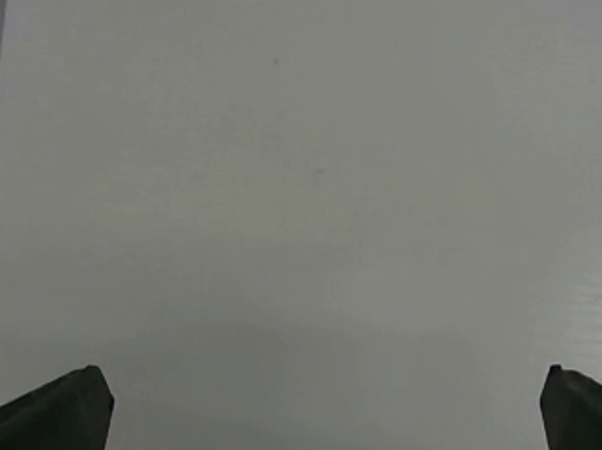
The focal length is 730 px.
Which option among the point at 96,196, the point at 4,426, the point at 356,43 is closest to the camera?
the point at 4,426

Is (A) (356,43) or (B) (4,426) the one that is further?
(A) (356,43)

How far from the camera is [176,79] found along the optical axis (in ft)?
1.10

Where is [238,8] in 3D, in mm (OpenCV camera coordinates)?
(-27, -94, 332)

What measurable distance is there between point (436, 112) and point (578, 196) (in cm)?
6.7

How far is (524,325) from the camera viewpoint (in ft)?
0.93

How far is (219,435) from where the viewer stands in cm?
30.7

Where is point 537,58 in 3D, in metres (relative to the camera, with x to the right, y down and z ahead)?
(0.096, -0.067, 0.296)

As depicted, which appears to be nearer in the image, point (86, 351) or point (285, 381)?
point (285, 381)

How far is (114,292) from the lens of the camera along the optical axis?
328 mm

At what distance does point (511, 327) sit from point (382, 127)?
0.10 metres

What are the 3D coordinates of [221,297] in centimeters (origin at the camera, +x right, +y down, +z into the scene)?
(-3.4, 3.2, 31.5)

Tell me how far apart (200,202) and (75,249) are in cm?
6.2

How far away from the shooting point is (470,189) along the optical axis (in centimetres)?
29.5

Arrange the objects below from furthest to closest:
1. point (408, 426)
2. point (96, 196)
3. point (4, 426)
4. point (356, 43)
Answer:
point (96, 196) > point (356, 43) > point (408, 426) > point (4, 426)

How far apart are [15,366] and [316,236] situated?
15.0 cm

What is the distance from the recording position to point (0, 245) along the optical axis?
345 millimetres

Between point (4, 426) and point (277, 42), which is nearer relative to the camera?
point (4, 426)

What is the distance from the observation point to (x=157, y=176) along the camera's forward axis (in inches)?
13.01

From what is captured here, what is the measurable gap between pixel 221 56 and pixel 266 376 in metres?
0.14

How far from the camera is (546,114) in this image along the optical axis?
0.29m

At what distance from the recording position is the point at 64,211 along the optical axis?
33.9cm
